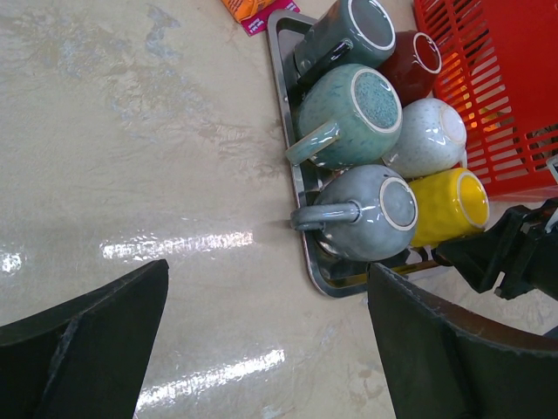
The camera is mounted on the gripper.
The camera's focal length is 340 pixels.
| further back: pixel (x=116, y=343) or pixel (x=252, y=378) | pixel (x=252, y=378) |
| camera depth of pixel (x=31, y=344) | 6.7 centimetres |
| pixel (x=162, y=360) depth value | 26.3 centimetres |
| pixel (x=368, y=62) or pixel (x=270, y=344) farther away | pixel (x=368, y=62) |
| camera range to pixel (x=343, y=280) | 37.1 centimetres |
